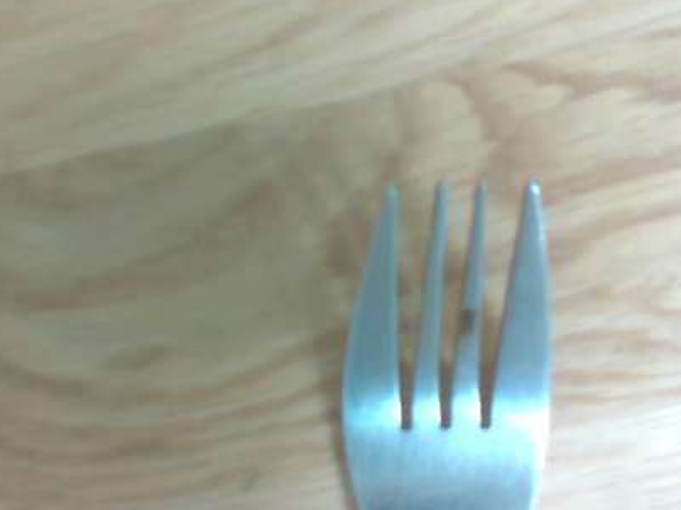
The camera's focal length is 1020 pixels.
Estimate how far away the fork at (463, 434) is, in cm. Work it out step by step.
Real span ≈ 2.7 cm
Edge pixels: (345, 434), (546, 434)
Span in pixels = 546 − 345 = 201 px
Depth = focal length × real span ÷ span in pixels = 1020 × 2.7 ÷ 201 = 13.7 cm
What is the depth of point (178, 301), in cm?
14.6
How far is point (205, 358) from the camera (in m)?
0.15
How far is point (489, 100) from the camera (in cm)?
14.3
